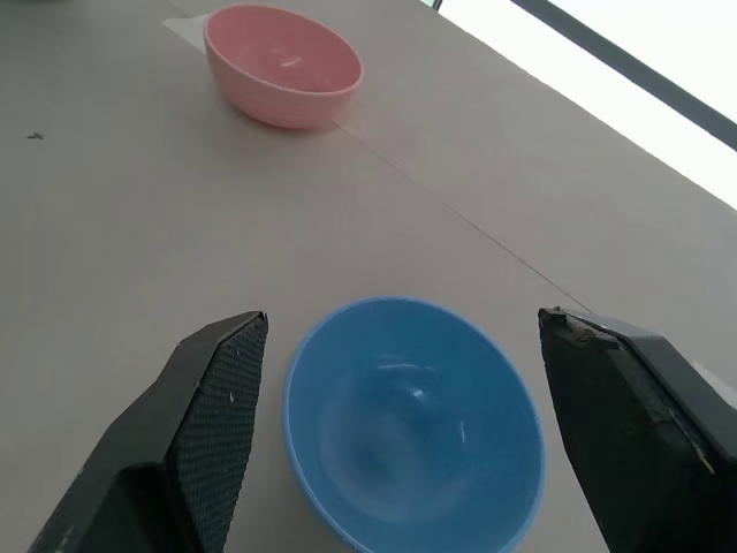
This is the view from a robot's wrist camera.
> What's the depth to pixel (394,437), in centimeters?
24cm
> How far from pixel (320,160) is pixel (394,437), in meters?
0.24m
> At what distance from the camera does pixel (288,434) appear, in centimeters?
18cm
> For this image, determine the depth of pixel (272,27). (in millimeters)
393mm
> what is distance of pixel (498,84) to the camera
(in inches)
24in
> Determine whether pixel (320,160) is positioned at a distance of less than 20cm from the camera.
No
